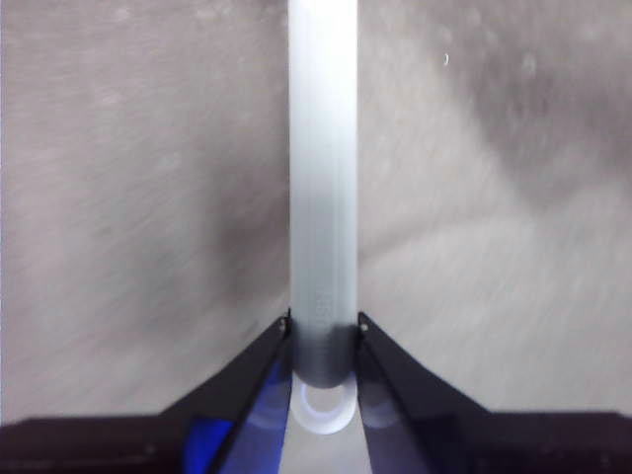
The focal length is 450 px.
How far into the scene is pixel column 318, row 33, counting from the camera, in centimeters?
10.9 centimeters
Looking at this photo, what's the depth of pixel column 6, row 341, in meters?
0.286 meters
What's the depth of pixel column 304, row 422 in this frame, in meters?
0.124 meters
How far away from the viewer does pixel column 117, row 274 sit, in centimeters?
30.8 centimeters
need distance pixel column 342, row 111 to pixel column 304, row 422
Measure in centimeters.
8.4 centimeters
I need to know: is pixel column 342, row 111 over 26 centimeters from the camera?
No
